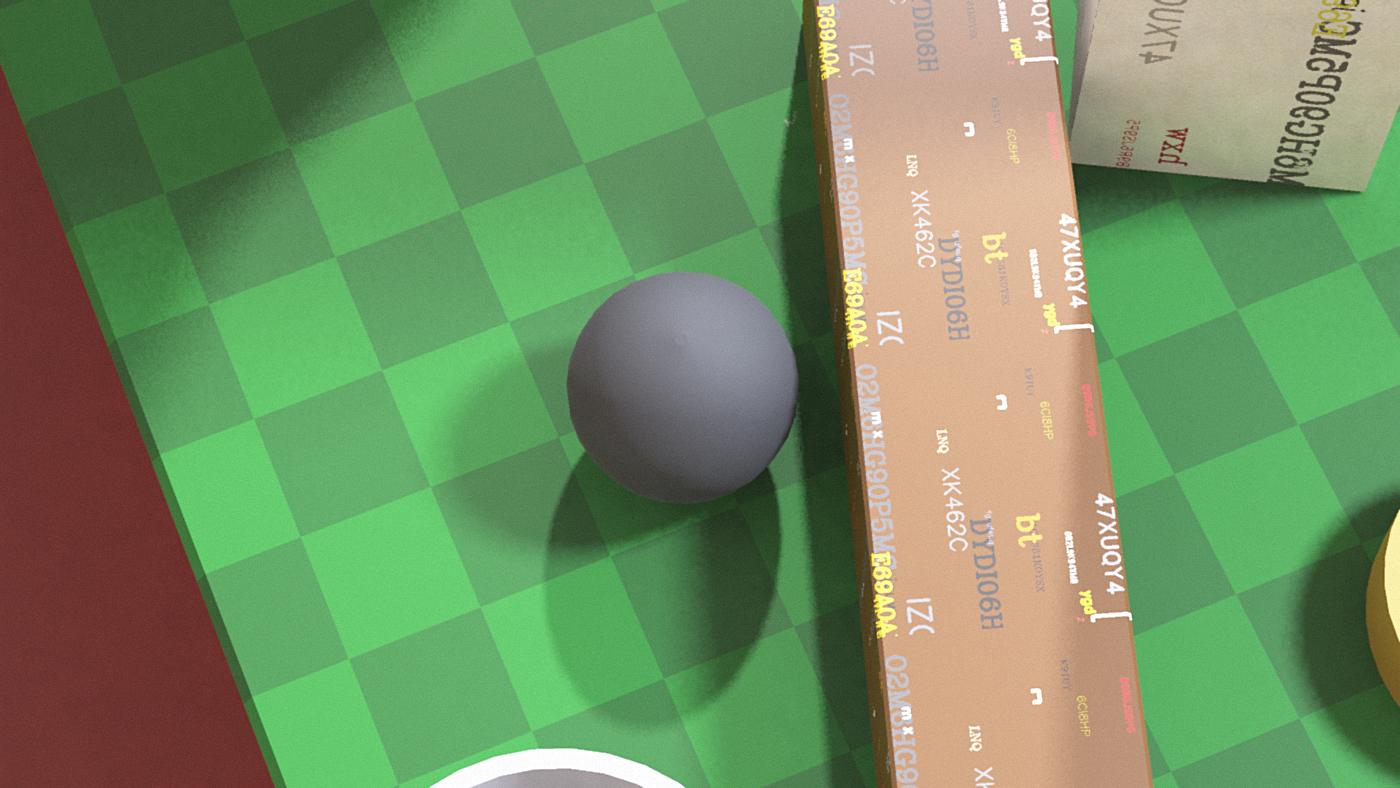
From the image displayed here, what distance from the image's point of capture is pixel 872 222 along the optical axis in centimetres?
59.7

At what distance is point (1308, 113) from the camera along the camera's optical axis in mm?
615

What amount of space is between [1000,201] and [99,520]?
2.766ft

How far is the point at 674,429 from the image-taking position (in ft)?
1.914

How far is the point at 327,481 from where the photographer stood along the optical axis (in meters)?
0.620

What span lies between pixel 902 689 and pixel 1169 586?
73 millimetres

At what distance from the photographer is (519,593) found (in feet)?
2.003

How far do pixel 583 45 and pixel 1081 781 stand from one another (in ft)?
0.625

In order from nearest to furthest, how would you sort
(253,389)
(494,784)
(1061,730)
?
(494,784) → (1061,730) → (253,389)

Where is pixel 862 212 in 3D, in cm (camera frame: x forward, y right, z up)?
(59.8, 3.0, 3.3)

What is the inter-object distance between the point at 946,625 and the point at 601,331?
8.3 centimetres

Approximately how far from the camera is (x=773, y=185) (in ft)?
2.111

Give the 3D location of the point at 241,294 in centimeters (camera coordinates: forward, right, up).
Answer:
(63.5, -8.9, 1.9)

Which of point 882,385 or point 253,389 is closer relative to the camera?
point 882,385

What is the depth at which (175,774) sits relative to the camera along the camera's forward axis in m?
1.335

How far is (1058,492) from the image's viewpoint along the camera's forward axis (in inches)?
22.69

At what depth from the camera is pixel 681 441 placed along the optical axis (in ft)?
1.917

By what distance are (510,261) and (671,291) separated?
5.7 cm

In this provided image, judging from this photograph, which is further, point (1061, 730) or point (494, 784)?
point (1061, 730)

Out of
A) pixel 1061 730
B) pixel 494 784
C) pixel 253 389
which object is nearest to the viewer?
pixel 494 784

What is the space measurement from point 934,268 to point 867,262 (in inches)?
0.48

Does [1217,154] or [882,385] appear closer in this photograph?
[882,385]

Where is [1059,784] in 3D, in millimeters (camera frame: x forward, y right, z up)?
(555, 61, -66)
